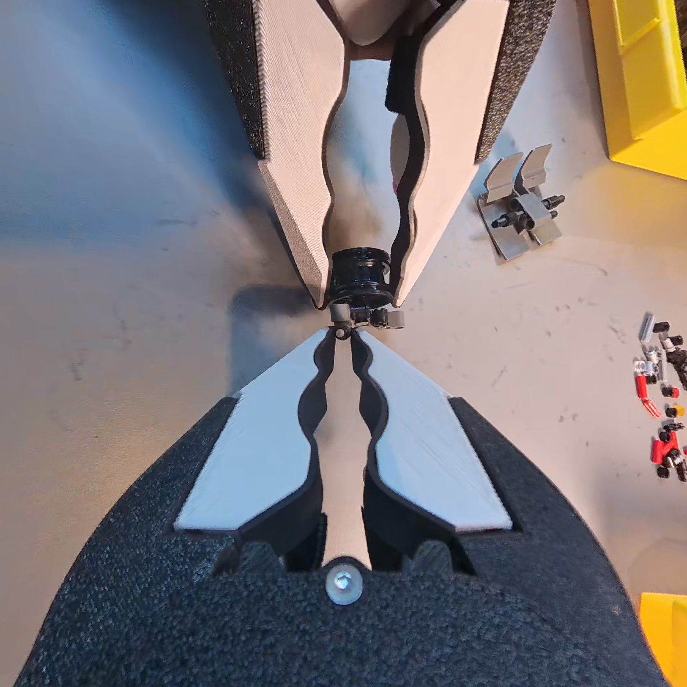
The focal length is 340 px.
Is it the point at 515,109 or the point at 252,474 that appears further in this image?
the point at 515,109

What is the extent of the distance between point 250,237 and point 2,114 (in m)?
0.10

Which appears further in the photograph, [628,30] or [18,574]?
[628,30]

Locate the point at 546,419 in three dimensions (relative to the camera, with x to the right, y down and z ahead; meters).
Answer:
(0.126, 0.049, 0.206)

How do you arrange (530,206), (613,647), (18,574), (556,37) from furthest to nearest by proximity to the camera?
(556,37) → (530,206) → (18,574) → (613,647)

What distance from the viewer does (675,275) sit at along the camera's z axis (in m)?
0.28

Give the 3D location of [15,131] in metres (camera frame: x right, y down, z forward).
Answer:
(-0.125, -0.079, 0.137)

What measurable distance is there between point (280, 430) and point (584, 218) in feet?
0.89

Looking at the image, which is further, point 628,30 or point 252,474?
point 628,30

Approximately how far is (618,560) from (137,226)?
1.086 feet

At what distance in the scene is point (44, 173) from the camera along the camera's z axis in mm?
138

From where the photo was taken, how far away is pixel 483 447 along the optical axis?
7.8 cm

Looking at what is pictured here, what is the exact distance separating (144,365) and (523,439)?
0.20 meters

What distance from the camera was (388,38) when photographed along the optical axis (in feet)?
0.43

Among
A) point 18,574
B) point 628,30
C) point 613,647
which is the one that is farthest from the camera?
point 628,30

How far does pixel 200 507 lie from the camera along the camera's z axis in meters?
0.07

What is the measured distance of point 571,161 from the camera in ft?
0.82

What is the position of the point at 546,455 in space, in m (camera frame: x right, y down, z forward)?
(0.124, 0.070, 0.202)

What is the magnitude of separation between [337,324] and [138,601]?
0.353 ft

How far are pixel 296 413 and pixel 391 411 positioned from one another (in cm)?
2.5

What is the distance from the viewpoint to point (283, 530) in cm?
6.6

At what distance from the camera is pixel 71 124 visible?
0.14 m

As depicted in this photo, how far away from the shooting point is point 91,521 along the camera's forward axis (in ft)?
0.41
